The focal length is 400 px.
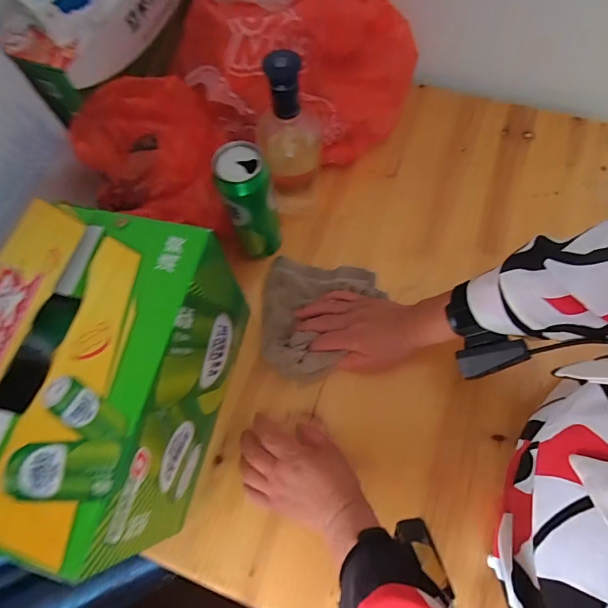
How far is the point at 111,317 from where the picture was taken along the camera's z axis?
319mm

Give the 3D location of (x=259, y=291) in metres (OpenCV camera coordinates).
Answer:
(-0.063, -0.018, 0.556)

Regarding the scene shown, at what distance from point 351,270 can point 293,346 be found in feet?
0.459

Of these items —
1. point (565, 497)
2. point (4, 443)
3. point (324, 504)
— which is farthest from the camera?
point (324, 504)

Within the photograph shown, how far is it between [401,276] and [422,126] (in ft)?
0.805

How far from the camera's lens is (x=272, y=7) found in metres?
0.504

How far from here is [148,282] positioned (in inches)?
13.10

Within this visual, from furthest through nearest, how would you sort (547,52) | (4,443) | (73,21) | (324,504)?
(547,52) > (73,21) > (324,504) > (4,443)

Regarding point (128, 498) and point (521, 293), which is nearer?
point (128, 498)

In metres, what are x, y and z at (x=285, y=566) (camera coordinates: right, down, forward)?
(-0.021, 0.288, 0.438)

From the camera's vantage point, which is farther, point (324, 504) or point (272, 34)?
point (272, 34)

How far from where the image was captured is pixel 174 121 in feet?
1.627

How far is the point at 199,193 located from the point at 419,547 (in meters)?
0.447

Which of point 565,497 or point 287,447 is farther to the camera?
point 287,447

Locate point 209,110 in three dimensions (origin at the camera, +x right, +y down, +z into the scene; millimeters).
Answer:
(-125, -256, 527)

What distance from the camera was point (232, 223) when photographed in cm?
49.6

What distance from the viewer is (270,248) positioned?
22.17 inches

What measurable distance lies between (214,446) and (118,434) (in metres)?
0.209

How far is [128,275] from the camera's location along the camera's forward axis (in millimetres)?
332

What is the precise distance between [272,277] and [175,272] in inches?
8.55

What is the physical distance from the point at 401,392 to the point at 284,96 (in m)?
0.367

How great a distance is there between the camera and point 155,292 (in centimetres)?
33.0

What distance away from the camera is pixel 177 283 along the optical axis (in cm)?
33.6
